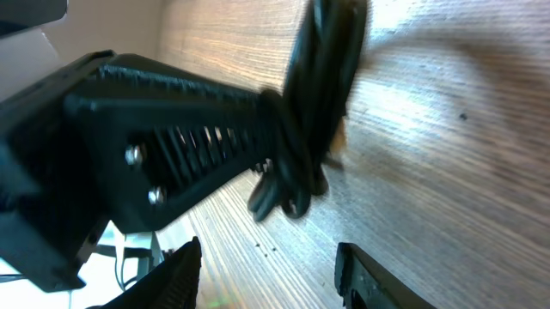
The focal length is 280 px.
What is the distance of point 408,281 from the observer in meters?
0.15

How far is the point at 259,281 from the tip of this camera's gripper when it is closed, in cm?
19.7

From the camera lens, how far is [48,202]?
0.307 ft

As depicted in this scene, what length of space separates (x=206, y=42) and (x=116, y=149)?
1.207ft

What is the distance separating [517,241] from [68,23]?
0.85 meters

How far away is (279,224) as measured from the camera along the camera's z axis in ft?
0.81

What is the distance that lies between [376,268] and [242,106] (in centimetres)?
6.9

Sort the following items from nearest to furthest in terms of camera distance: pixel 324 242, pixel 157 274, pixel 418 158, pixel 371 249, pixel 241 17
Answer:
pixel 157 274 → pixel 418 158 → pixel 371 249 → pixel 324 242 → pixel 241 17

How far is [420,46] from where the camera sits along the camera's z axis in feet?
0.48

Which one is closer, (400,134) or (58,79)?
(58,79)

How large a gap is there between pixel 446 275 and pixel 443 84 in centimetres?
9.3

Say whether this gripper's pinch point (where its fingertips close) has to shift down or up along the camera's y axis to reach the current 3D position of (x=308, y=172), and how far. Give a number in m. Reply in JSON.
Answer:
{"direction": "up", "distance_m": 0.027}

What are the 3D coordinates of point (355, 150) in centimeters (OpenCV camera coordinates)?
(5.4, -0.2, 18.1)

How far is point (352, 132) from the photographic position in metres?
0.18

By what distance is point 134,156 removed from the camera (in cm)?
10.3

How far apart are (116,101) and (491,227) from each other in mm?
157

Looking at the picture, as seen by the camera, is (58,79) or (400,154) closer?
(58,79)

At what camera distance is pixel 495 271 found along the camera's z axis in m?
0.12

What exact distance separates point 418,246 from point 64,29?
81.6cm

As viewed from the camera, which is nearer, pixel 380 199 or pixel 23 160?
pixel 23 160

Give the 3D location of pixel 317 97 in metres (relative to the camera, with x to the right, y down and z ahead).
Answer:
(0.018, -0.022, 0.108)

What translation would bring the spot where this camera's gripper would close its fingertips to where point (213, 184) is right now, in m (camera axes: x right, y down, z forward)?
(-0.025, -0.022, 0.023)

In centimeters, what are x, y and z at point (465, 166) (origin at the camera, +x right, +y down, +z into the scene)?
(8.9, 0.6, 12.8)

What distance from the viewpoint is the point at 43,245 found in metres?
0.09

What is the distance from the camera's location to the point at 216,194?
36.6cm

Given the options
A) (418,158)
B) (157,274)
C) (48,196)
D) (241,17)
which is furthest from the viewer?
(241,17)

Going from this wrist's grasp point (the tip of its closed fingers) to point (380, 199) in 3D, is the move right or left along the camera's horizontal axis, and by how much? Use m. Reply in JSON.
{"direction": "right", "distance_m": 0.064}
